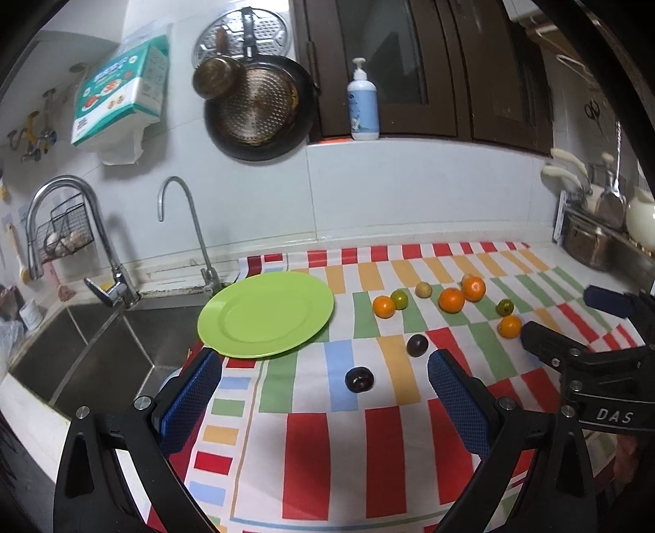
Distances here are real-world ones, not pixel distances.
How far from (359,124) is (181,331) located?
589 mm

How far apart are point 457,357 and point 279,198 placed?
0.435 m

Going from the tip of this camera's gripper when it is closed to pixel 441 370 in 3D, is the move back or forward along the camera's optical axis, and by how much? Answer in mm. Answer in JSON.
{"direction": "back", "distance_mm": 38}

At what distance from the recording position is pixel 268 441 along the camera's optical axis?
0.207 m

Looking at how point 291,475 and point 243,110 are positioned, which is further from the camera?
point 243,110

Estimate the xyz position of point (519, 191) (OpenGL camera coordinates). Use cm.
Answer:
(51.0, 22.8, -48.2)

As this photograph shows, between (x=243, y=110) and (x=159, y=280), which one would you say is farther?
(x=159, y=280)

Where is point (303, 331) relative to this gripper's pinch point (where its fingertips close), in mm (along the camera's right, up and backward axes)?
(-29, -35, -203)

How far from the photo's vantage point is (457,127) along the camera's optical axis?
0.477m

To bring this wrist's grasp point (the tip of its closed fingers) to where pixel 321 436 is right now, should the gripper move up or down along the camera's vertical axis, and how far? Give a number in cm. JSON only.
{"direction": "down", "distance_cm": 11.8}

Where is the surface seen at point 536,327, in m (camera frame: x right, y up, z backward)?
(0.289, -0.067, -0.247)

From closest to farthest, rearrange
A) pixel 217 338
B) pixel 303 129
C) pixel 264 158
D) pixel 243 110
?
pixel 217 338, pixel 243 110, pixel 303 129, pixel 264 158

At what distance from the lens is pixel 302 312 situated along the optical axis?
1.255 ft

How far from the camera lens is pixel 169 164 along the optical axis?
443 millimetres

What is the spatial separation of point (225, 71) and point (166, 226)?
1.261 ft

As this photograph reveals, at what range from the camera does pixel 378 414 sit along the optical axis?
0.738ft

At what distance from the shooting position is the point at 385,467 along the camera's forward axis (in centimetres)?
17.3

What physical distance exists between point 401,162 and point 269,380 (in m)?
0.466

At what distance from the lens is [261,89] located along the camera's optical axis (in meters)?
0.348

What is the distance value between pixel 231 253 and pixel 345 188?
0.950 feet

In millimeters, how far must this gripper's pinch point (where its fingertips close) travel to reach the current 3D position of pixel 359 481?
147

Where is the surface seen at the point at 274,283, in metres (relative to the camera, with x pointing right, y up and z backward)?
(-0.092, -0.008, -0.457)

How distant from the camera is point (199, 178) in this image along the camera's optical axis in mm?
468

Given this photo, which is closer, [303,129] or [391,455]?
[391,455]

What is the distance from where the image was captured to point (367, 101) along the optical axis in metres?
0.405

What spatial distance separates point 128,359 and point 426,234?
797mm

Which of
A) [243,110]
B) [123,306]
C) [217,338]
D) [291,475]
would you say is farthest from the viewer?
[123,306]
